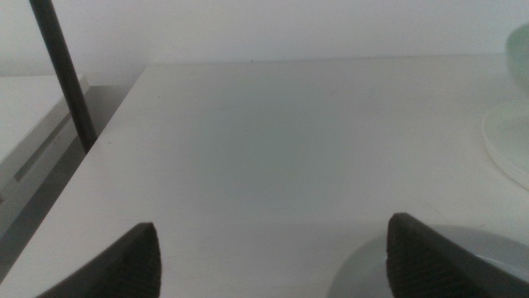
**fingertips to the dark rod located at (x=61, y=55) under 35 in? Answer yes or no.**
yes

